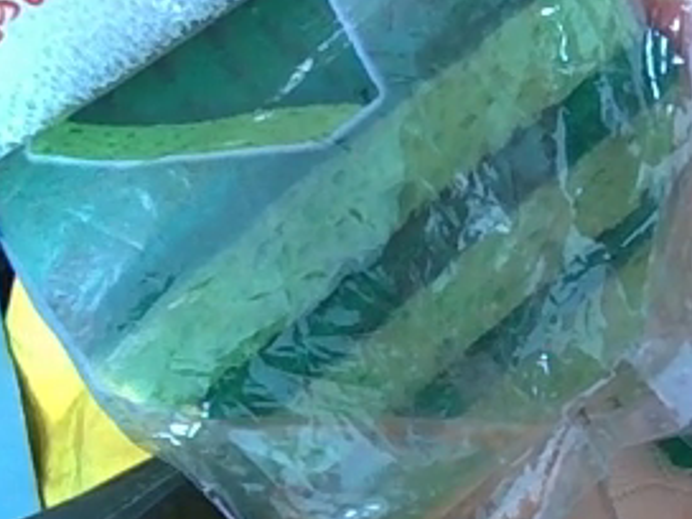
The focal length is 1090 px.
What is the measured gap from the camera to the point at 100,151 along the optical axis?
13.0 centimetres

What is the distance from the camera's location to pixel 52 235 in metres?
0.127

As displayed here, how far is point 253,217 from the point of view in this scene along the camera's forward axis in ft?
0.405

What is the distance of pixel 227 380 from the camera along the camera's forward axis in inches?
4.72

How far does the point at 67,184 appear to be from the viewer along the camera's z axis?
12.9 centimetres

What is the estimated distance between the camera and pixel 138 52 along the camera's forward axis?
129 mm

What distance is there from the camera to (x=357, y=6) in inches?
5.12
